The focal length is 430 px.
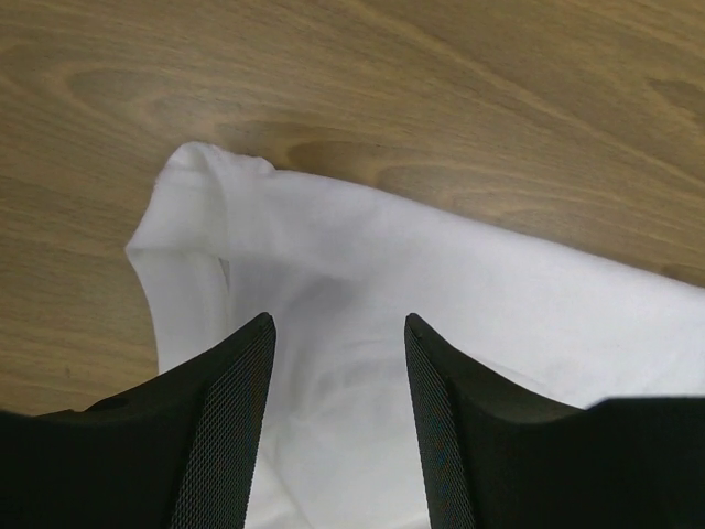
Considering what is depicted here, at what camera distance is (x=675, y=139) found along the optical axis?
7.64 inches

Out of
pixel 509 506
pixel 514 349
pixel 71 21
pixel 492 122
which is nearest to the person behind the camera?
pixel 509 506

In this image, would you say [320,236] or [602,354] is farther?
[602,354]

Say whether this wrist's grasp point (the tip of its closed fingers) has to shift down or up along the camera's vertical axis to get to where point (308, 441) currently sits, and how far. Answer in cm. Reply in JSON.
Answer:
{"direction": "down", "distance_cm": 5.5}

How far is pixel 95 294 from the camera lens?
0.163 metres

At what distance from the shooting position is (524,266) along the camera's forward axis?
7.60 inches

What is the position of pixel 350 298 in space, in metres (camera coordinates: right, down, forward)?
(-0.002, 0.012, 0.182)

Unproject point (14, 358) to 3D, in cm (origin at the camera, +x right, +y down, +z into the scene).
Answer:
(-13.0, 3.4, 16.2)

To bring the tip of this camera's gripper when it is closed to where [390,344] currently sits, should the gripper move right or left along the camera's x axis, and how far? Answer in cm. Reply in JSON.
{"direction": "right", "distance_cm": 2.2}

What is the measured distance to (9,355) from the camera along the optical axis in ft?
0.531

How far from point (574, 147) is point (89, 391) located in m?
0.226

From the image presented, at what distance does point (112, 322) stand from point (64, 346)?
0.020 m

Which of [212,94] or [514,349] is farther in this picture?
[514,349]

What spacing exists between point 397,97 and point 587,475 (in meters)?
0.155

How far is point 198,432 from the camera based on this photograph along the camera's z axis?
0.257 ft

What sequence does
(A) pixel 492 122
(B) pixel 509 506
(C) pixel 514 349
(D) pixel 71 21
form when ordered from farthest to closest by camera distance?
1. (C) pixel 514 349
2. (A) pixel 492 122
3. (D) pixel 71 21
4. (B) pixel 509 506

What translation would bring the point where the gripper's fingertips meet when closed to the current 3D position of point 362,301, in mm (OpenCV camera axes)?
(10, -5, 34)

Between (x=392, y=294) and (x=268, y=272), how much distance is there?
0.174 feet

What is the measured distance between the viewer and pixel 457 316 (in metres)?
0.193

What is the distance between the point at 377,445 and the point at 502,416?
140mm

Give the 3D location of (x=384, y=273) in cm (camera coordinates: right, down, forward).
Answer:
(1.2, 0.2, 18.2)

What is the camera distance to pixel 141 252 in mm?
162

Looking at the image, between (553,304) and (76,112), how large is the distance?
20.8 cm

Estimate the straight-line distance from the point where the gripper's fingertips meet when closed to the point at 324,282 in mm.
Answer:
32

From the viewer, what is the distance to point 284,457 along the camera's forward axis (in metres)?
0.184

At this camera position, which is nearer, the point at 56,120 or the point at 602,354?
the point at 56,120

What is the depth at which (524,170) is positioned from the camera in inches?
7.24
